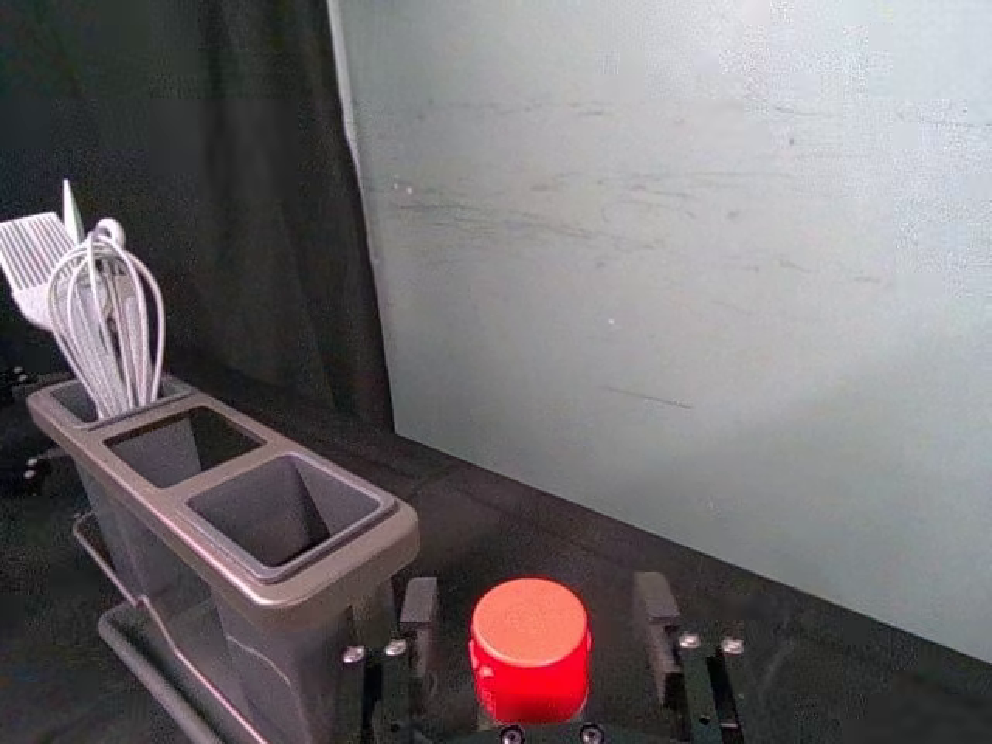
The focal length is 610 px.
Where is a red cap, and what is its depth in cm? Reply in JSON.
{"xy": [532, 642], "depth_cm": 14.4}
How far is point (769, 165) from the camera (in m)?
0.58
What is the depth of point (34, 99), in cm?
68.8
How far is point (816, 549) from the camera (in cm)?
68.7
